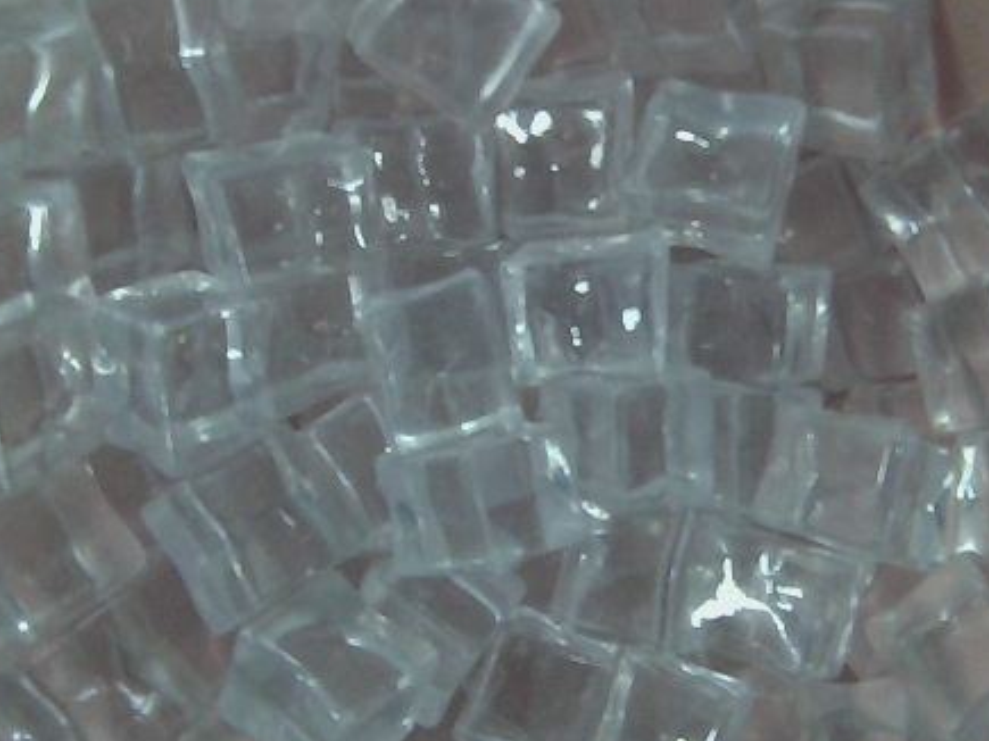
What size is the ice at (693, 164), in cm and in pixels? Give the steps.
True size ~ 2.8 cm
Edges: (633, 152), (788, 185)
Size in pixels = sqrt((788 - 633)**2 + (185 - 152)**2) = 158 px
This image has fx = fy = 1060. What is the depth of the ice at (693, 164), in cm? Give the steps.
Distance = focal length * true size / size in pixels = 1060 * 2.8 / 158 = 18.8 cm
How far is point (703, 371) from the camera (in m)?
0.188
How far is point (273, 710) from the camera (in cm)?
16.8
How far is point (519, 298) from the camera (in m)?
0.182
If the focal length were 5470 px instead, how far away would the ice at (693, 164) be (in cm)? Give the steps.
Distance = focal length * true size / size in pixels = 5470 * 2.8 / 158 = 96.9 cm
